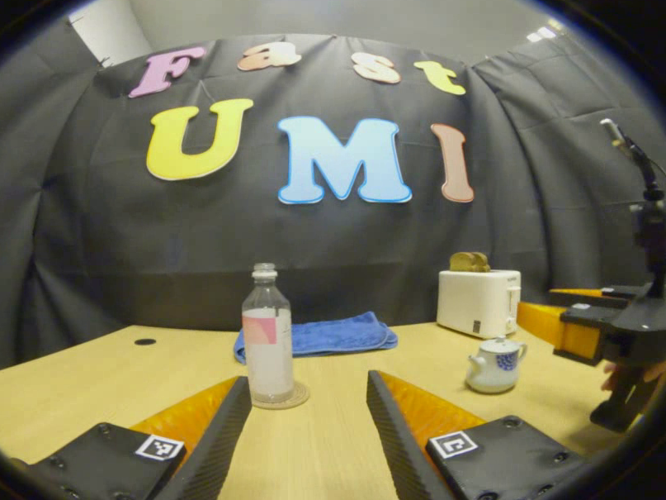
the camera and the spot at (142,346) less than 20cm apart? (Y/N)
N.

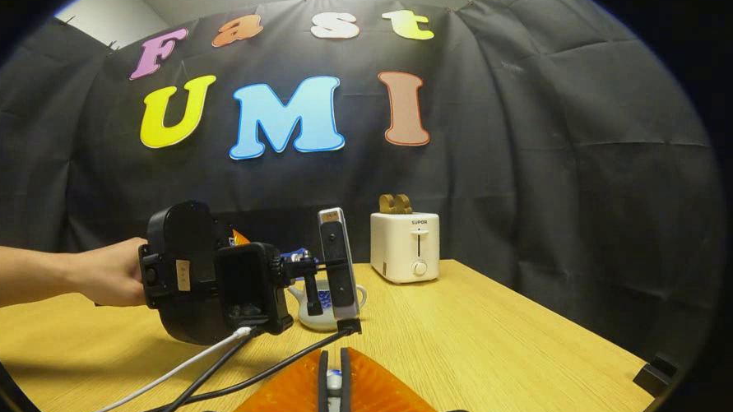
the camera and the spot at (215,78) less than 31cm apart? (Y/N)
N.

